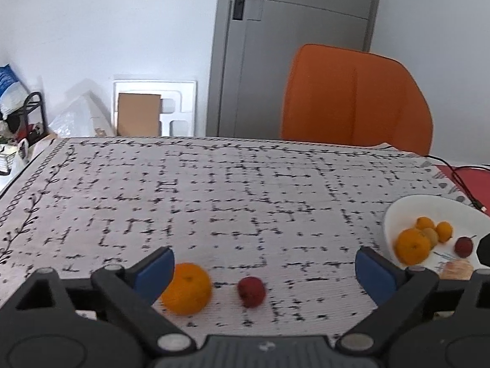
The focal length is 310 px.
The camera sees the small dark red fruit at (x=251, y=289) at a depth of 9.3in.
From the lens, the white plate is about 13.5in away.
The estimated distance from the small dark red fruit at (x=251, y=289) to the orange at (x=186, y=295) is 2.1in.
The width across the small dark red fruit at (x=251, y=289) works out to 0.8in.
